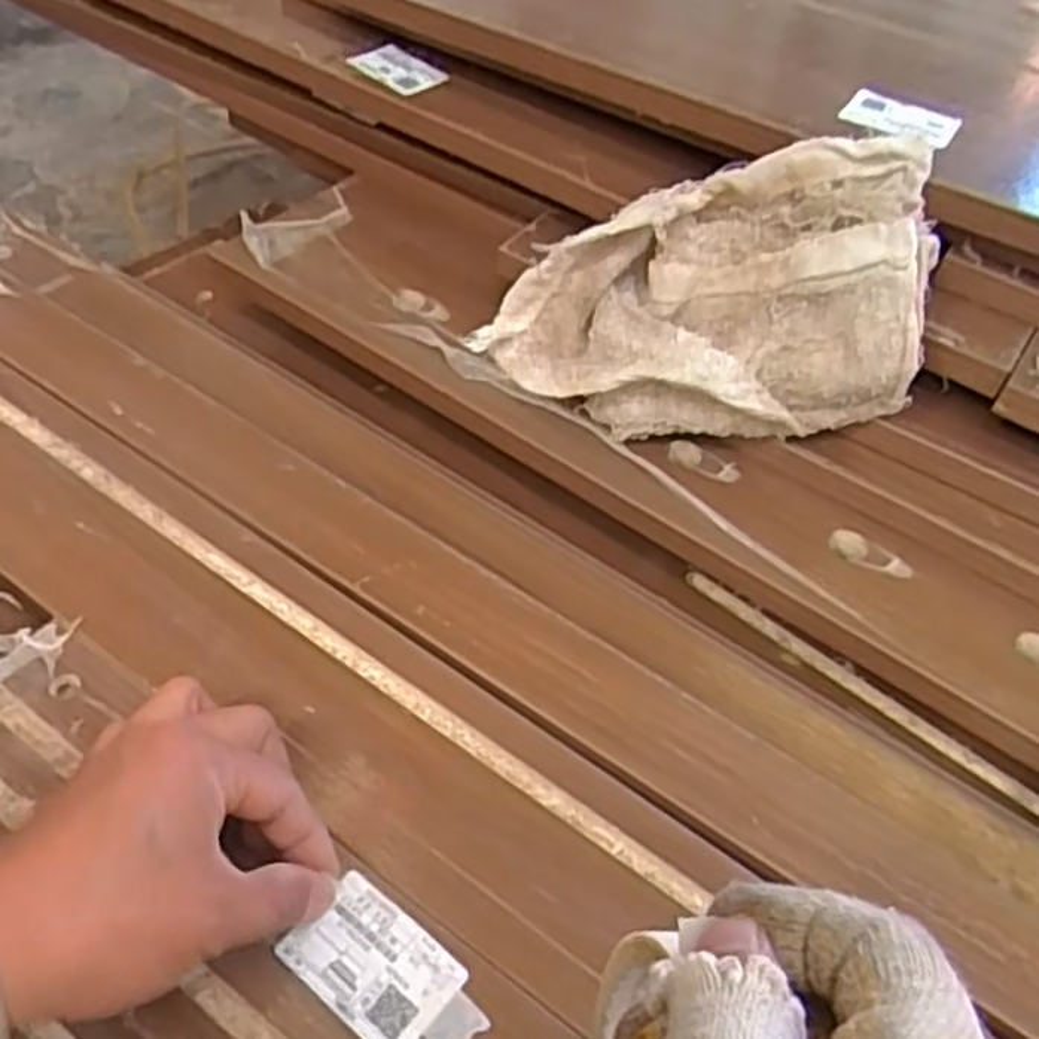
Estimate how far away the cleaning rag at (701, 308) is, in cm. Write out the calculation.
Edges: (467, 339), (923, 331)
Actual span ≈ 24.1 cm
Span in the image = √((923 − 467)² + (339 − 331)²) = 456 px
Focal length ≈ 990 px
Distance = focal length × actual span ÷ span in the image = 990 × 24.1 ÷ 456 = 52.3 cm
